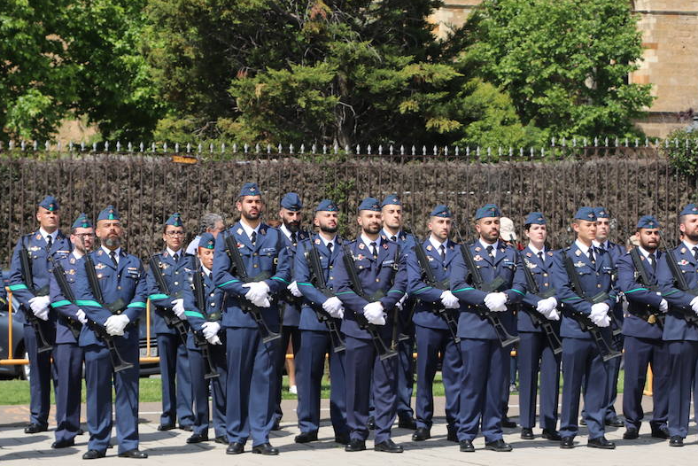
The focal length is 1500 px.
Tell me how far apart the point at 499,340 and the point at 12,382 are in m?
7.71

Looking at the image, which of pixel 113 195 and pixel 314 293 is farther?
pixel 113 195

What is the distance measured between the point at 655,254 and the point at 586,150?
11.5 m

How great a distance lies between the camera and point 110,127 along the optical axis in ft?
130

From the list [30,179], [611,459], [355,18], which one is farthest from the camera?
[355,18]

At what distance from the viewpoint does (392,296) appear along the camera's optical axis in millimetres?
12555

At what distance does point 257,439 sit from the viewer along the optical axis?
12494 mm

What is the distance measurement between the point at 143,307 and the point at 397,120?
2075cm

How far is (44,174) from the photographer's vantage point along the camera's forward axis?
2301cm

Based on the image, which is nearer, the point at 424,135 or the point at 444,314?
the point at 444,314

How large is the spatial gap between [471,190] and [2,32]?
49.5 ft

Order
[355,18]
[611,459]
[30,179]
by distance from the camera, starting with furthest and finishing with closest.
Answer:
[355,18] > [30,179] > [611,459]

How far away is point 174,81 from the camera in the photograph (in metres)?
34.1

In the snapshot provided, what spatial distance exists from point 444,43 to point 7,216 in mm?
13554

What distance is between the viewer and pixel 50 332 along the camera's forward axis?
41.8 feet

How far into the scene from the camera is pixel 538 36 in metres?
47.0

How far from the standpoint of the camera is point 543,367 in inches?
540

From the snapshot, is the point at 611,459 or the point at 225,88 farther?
the point at 225,88

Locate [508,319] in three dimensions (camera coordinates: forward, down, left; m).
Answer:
(13.06, 0.75, -1.40)

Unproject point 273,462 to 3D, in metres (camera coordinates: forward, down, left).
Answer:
(11.90, 1.82, 0.60)

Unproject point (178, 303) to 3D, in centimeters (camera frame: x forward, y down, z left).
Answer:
(1342, 63, 153)

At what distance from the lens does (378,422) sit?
495 inches

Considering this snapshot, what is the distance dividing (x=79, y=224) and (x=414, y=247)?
113 inches
